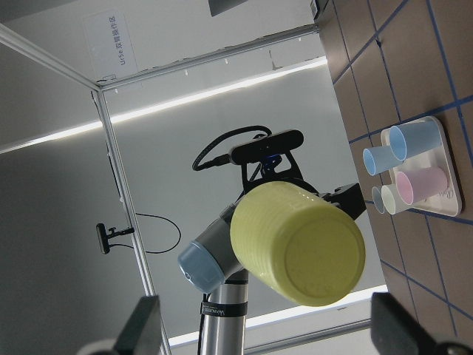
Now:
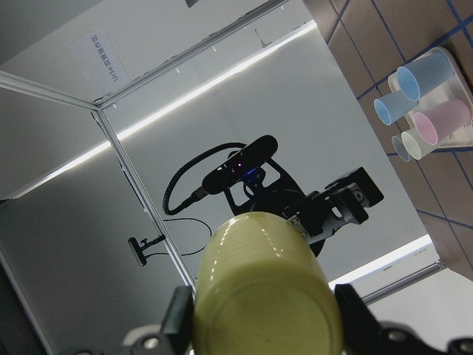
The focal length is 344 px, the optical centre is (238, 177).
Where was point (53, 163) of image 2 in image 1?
[39, 130]
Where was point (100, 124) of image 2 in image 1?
[97, 105]
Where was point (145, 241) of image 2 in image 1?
[113, 230]
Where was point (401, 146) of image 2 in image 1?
[379, 198]
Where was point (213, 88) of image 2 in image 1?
[216, 96]
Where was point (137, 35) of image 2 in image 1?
[155, 27]
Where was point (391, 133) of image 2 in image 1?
[373, 183]
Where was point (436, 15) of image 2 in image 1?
[436, 87]
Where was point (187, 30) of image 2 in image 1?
[204, 35]
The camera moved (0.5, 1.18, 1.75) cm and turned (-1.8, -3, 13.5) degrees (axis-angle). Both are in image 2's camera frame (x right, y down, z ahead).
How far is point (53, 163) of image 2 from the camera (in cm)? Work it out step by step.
In image 1: (39, 130)
Lens distortion: small
Without the rotation = (39, 130) rotated by (1.8, 3, -13.5) degrees = (55, 165)
Shift in x = 55 − 53 = 2 px, too small to triangulate
Estimated depth ≈ 278.5 cm
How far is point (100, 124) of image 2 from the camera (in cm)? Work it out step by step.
In image 1: (97, 105)
Lens distortion: small
Without the rotation = (97, 105) rotated by (1.8, 3, -13.5) degrees = (103, 128)
Shift in y = 128 − 124 = 4 px, too small to triangulate
Estimated depth ≈ 140.2 cm
